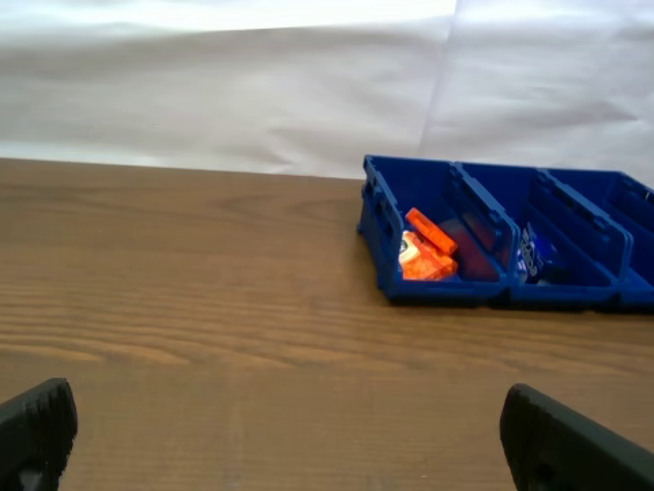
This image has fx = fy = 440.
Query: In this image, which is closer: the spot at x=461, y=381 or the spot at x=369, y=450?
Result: the spot at x=369, y=450
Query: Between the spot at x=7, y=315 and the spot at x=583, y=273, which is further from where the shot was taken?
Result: the spot at x=583, y=273
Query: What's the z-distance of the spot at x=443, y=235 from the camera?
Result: 17.6 inches
